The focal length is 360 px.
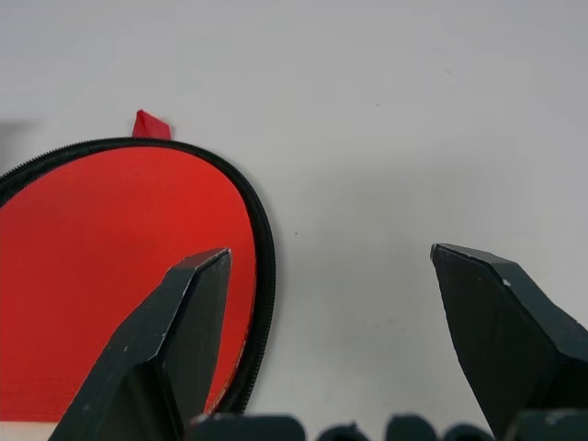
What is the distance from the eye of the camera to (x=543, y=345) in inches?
2.37

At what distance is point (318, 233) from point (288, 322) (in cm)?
5.0

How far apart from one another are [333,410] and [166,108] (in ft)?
0.69

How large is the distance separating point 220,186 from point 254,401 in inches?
4.23

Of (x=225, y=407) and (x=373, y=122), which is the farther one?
(x=373, y=122)

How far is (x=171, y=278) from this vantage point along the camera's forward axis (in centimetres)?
7.4

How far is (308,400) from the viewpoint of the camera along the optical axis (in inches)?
6.06

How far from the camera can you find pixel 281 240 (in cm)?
19.5

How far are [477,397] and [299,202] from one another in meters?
0.14

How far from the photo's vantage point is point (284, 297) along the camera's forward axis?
0.586ft

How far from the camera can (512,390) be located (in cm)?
6.8

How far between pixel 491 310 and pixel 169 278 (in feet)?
0.22

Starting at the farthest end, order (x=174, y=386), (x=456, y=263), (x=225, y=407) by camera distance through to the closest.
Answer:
(x=225, y=407) → (x=456, y=263) → (x=174, y=386)

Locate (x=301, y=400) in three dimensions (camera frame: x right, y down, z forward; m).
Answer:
(0.005, 0.077, 0.154)

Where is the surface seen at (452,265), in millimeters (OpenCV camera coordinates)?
(41, 12, 92)

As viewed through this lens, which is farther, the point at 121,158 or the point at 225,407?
the point at 121,158

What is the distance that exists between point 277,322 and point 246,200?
0.214 feet

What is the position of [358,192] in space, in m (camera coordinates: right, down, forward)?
(0.040, -0.015, 0.207)

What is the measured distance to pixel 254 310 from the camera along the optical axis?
0.16 metres

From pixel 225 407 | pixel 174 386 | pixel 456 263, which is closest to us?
pixel 174 386

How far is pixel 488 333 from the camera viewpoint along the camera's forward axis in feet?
0.24

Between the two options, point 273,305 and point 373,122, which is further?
point 373,122

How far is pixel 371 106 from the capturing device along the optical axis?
24.5 centimetres
